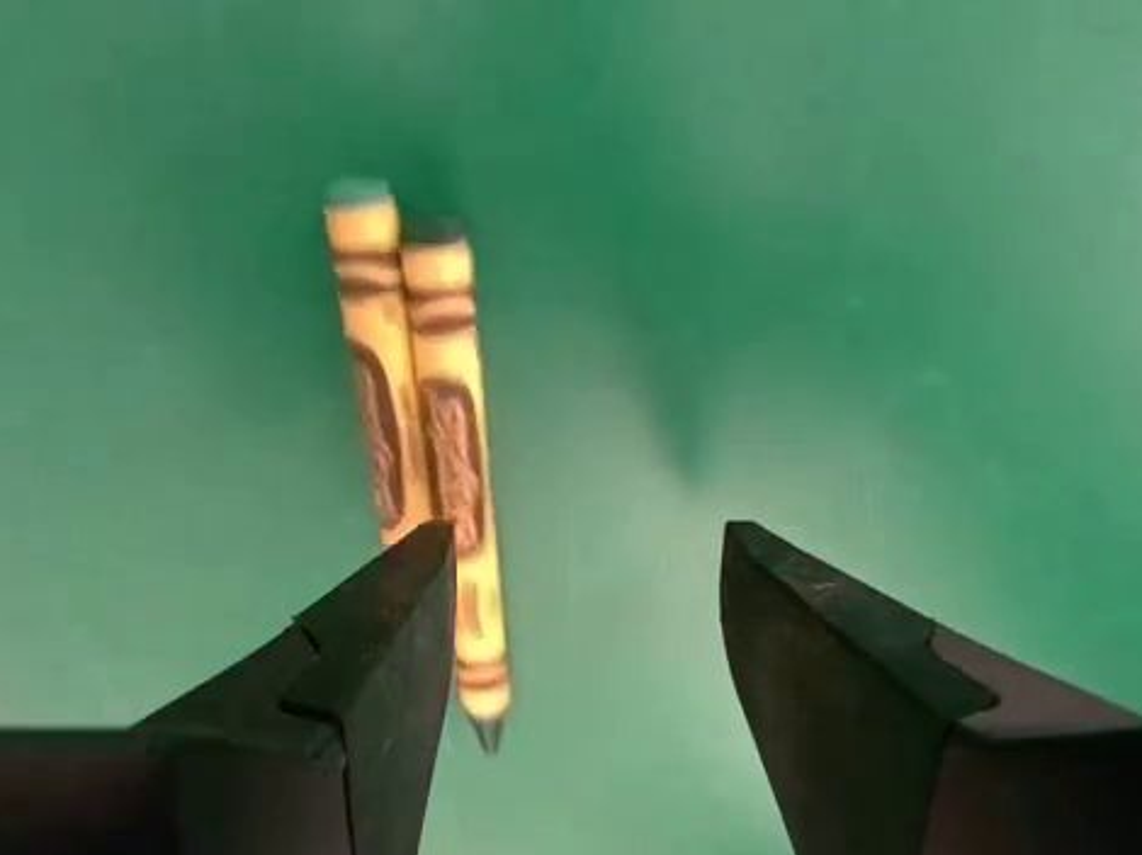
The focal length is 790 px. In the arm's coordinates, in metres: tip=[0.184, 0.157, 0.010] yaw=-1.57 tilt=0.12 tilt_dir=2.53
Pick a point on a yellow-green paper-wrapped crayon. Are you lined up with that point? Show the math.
Yellow-green paper-wrapped crayon: at (358, 207)
Spot straight below the gripper: (605, 507)
Offset right in the picture ≈ -0.032 m
Offset up in the picture ≈ 0.047 m
Picture right, in the arm's axes = (cos(yaw), sin(yaw)) = (cos(-1.57), sin(-1.57)) = (0.001, -1.000)
Picture up, in the arm's axes = (-sin(yaw), cos(yaw)) = (1.000, 0.001)
Move = offset right · picture right + offset up · picture up = -0.032 · (0.001, -1.000) + 0.047 · (1.000, 0.001) = (0.047, 0.032) m
Target = tip + move = (0.184, 0.157) + (0.047, 0.032) = (0.231, 0.189) m
Distance to move = √(0.047² + 0.032²) = 0.057 m
Lined up (within 0.02 m)? 0.057 ≥ 0.02, so no
